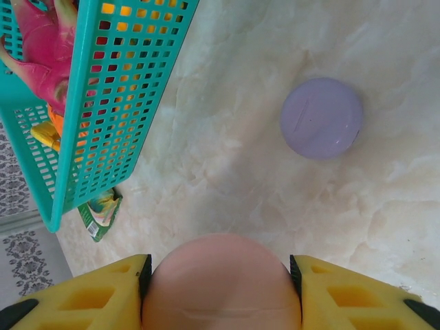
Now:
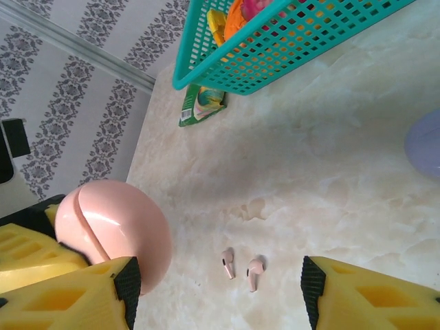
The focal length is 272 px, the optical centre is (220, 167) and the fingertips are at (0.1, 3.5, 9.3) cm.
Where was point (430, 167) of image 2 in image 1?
[322, 150]
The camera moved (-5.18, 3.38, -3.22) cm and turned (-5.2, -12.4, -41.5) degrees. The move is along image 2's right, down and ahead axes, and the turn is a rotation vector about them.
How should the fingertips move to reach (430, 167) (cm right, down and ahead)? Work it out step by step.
In image 1: (322, 150)
Lens distortion: small
Without the rotation = (322, 150) rotated by (5.2, 12.4, 41.5) degrees = (383, 226)
Shift in y = 226 - 167 = 59 px
Pixels from centre = 226 - 167 = 59 px
Depth = (focal length * move down - pixels from centre * move ahead) / shift = (272 * 3.38 - 59 * (-3.22)) / 59 = (919.36 - (-189.98)) / 59 = 1109.34 / 59 = 18.8 cm
Right of the camera: about 14.8 cm
Down from the camera: about 0.0 cm
From the fingertips = (right, down, depth) - fingertips = (14.8, 0.0, 18.8) - (0.1, 3.5, 9.3) = (14.7, -3.5, 9.5) cm
Between the fingers? no
